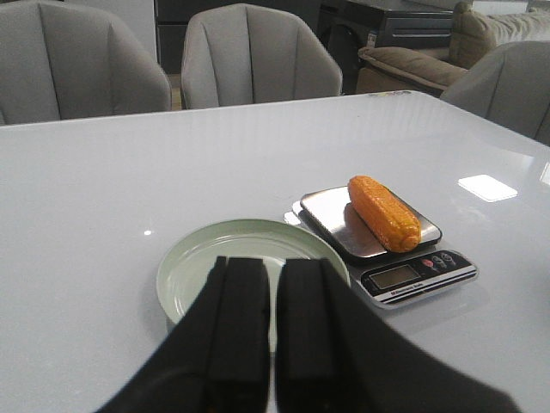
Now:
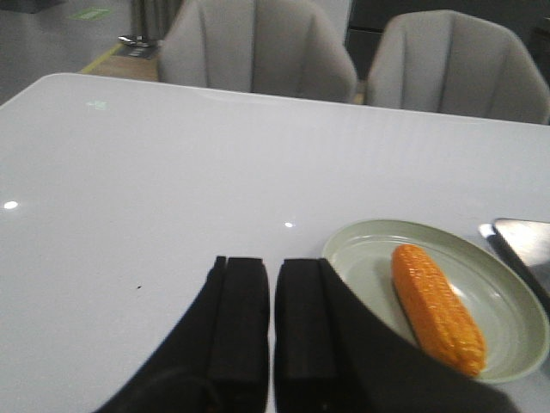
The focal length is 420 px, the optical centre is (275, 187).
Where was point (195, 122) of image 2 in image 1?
out of view
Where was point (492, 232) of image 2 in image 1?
[302, 208]
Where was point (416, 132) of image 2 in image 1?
[233, 127]
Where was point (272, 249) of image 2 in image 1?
[109, 285]
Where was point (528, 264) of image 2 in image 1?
[329, 229]
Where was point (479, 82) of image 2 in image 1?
[281, 66]
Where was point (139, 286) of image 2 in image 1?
out of view
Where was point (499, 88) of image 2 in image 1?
[298, 68]
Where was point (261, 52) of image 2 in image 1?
[61, 70]
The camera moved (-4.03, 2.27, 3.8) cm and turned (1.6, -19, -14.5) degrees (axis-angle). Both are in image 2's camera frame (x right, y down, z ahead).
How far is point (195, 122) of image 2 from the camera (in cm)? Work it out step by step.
Match in image 1: out of view, so can't triangulate
Estimated depth: about 69.7 cm
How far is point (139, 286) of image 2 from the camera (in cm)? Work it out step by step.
Match in image 1: out of view, so can't triangulate
Estimated depth: about 37.6 cm
